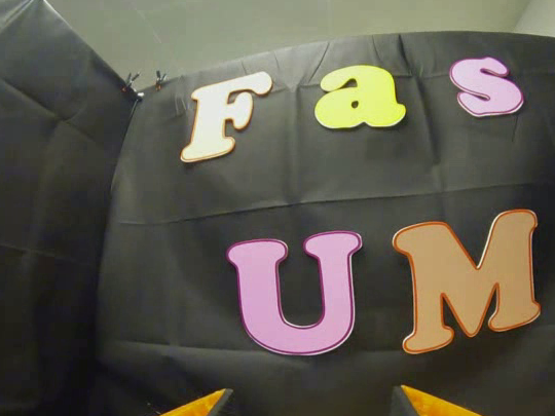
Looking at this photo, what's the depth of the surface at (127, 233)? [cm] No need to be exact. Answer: The surface at (127, 233) is at a depth of 83 centimeters.
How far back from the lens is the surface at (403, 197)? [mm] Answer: Looking through the camera, the surface at (403, 197) is about 635 millimeters away.
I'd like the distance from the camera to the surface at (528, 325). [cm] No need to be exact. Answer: Along the camera's viewing axis, the surface at (528, 325) is 48 centimeters out.
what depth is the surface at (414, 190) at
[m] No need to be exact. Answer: Measured from the camera, the surface at (414, 190) is 0.63 meters away.
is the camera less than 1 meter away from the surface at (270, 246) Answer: yes
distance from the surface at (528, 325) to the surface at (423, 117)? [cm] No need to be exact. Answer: Going straight from the surface at (528, 325) to the surface at (423, 117) covers 58 centimeters.
